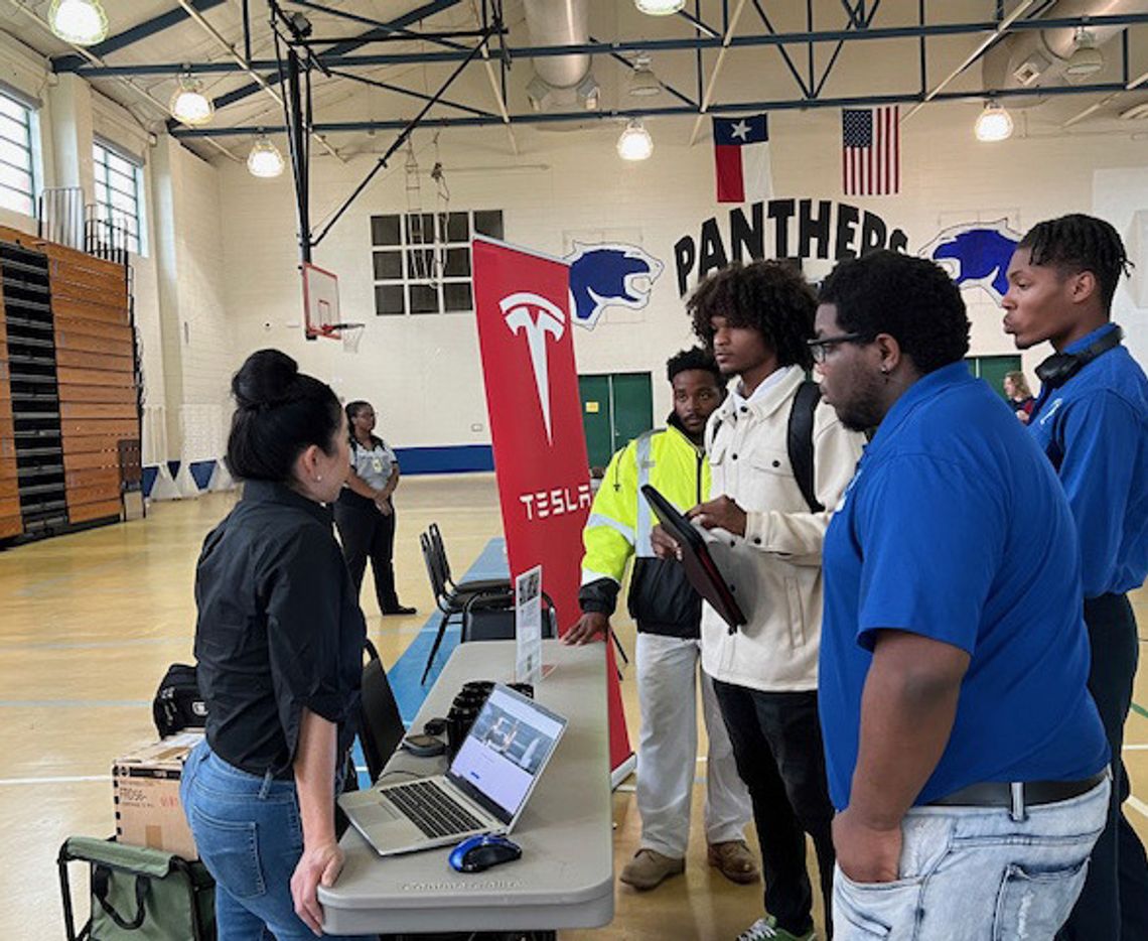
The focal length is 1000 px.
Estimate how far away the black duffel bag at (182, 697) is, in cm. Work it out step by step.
Endpoints: (176, 663), (176, 735)
True size ≈ 19.1 cm
Apparent size = 735 − 663 = 72 px
Distance = focal length × true size ÷ apparent size = 1000 × 19.1 ÷ 72 = 265.3 cm
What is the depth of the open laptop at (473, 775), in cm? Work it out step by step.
Endpoints: (376, 854), (564, 718)
True size ≈ 38.9 cm
Apparent size = √((564 − 376)² + (854 − 718)²) = 232 px
Distance = focal length × true size ÷ apparent size = 1000 × 38.9 ÷ 232 = 167.7 cm
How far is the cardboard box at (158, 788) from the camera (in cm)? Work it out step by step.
Endpoints: (185, 732), (186, 859)
True size ≈ 29.7 cm
Apparent size = √((186 − 185)² + (859 − 732)²) = 127 px
Distance = focal length × true size ÷ apparent size = 1000 × 29.7 ÷ 127 = 233.9 cm
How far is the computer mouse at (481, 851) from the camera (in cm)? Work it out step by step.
Endpoints: (449, 865), (516, 843)
True size ≈ 10.4 cm
Apparent size = √((516 − 449)² + (865 − 843)²) = 71 px
Distance = focal length × true size ÷ apparent size = 1000 × 10.4 ÷ 71 = 146.5 cm
